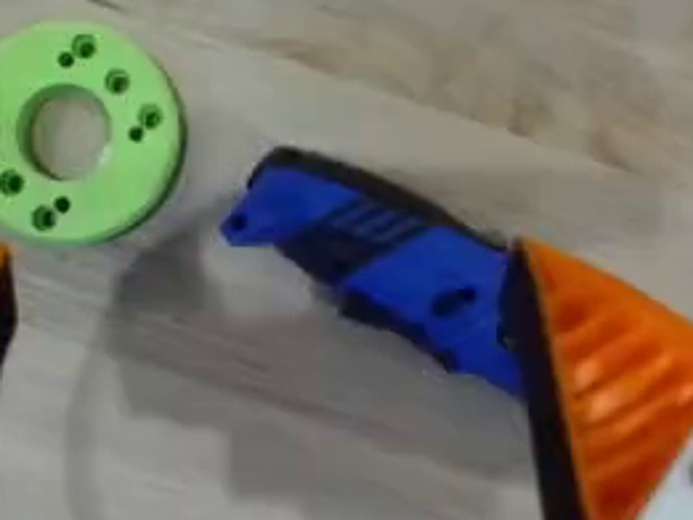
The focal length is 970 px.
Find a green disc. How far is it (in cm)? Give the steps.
Position in the image: (57, 59)
Edge pixels: (67, 22), (67, 242)
Span in the image = 242 - 22 = 220 px
Actual span: about 8.7 cm
Depth = focal length * actual span / span in the image = 970 * 8.7 / 220 = 38.4 cm
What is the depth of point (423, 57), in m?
0.402
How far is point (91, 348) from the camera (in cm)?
39.9
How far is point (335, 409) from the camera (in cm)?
39.9
